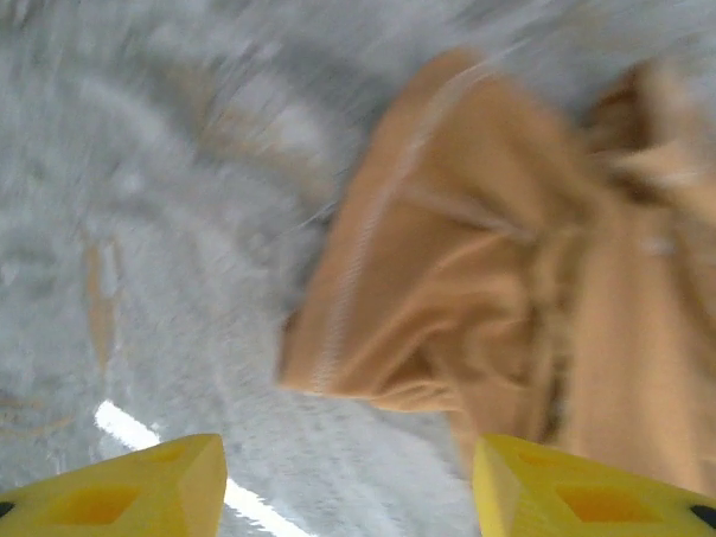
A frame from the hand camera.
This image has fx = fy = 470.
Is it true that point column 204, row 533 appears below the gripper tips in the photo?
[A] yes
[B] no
[A] yes
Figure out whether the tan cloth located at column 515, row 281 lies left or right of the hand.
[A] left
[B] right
[B] right
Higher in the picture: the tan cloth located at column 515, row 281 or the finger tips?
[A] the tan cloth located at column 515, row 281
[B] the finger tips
[A] the tan cloth located at column 515, row 281
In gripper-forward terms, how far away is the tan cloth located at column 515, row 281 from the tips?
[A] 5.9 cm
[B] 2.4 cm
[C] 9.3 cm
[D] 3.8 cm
[C] 9.3 cm
